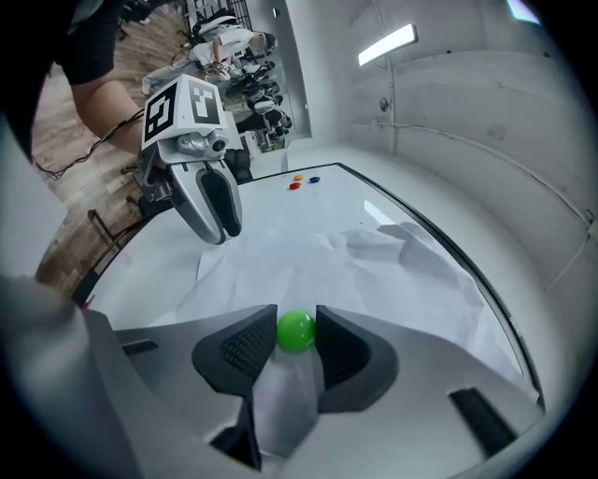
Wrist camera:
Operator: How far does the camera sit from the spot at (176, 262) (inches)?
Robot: 8.0 inches
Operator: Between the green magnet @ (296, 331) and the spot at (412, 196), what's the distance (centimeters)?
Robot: 125.9 centimeters
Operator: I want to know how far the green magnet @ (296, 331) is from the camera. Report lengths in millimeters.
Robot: 99 millimeters
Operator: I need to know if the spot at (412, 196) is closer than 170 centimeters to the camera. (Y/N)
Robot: Y
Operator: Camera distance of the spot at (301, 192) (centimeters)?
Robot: 32.0 centimeters
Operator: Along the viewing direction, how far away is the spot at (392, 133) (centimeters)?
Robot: 153.7 centimeters
